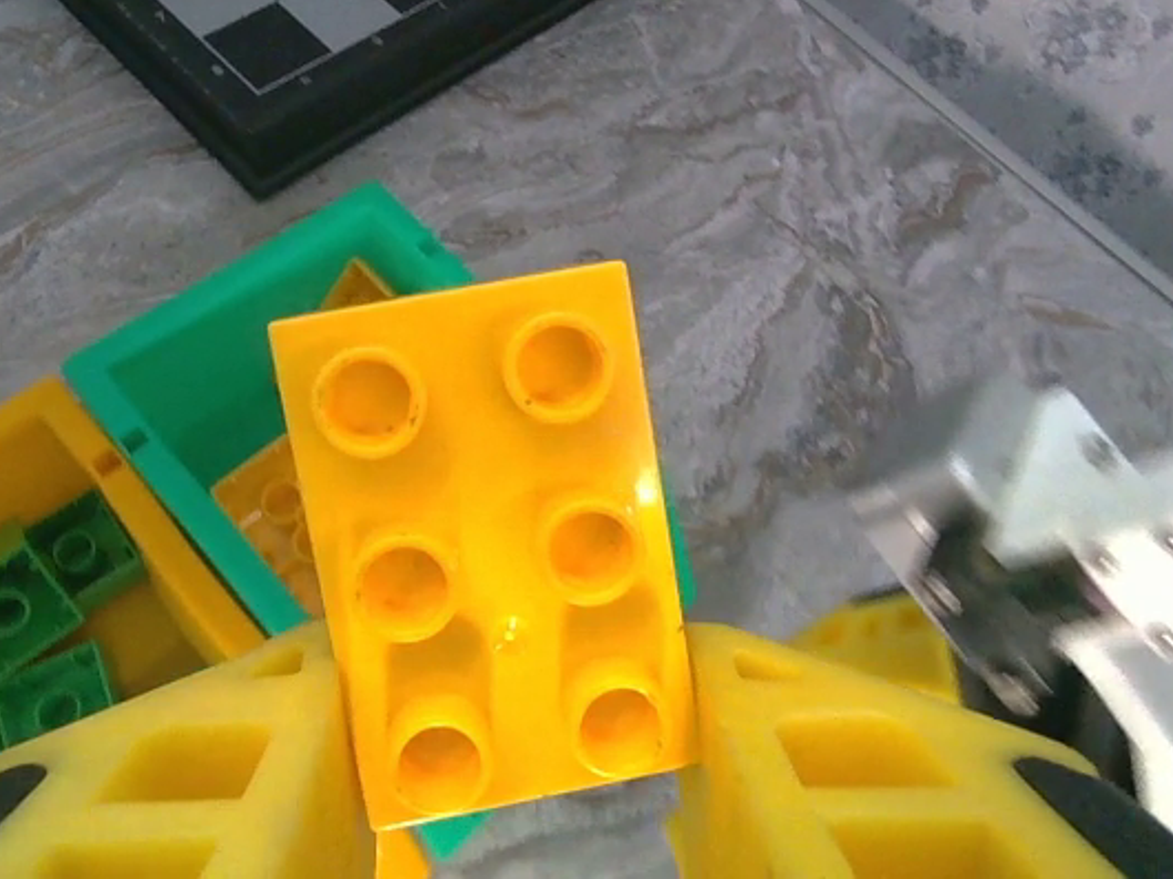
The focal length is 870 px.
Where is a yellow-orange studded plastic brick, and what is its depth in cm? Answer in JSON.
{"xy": [470, 424], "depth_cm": 7.5}
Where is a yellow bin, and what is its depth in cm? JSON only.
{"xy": [27, 457], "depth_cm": 25.6}
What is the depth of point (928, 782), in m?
0.067
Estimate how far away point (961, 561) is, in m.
0.135
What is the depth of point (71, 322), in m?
0.347
